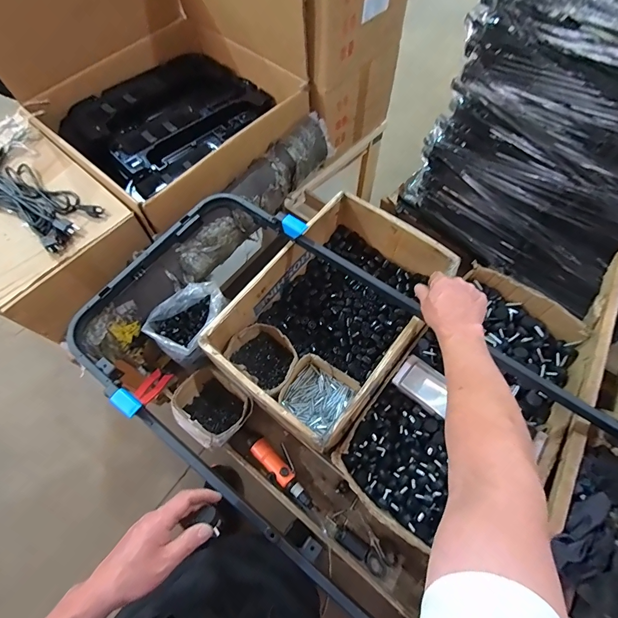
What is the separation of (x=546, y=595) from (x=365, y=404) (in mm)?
450

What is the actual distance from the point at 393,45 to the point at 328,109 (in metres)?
0.275

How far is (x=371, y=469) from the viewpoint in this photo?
28.49 inches

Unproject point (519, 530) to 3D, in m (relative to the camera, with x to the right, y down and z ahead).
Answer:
(0.175, 0.184, 0.286)

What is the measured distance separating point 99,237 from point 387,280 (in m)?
0.708

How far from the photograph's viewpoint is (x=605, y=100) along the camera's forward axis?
3.184 feet

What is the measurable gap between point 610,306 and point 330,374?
62.0 centimetres

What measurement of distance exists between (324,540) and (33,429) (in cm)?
164.3

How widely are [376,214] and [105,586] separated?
836 mm

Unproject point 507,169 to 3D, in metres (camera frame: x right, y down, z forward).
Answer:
(0.725, -0.508, 1.291)

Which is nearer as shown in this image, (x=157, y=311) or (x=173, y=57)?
(x=157, y=311)

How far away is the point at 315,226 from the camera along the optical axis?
877mm

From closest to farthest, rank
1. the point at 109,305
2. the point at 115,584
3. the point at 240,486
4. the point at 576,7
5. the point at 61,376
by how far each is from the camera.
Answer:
the point at 115,584 → the point at 109,305 → the point at 576,7 → the point at 240,486 → the point at 61,376

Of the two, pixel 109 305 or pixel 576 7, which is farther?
pixel 576 7

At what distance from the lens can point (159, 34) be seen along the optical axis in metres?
1.091

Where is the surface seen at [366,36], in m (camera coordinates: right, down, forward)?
(0.151, -0.715, 0.936)

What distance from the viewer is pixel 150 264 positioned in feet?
2.584

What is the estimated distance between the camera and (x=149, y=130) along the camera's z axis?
1003 mm

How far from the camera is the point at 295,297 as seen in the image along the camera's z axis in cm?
92.8

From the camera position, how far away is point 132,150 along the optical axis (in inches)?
37.81

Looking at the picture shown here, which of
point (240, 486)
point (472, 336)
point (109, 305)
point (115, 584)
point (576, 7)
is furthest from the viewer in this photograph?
point (240, 486)

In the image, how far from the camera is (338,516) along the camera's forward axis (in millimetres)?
767

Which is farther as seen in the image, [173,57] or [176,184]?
[173,57]
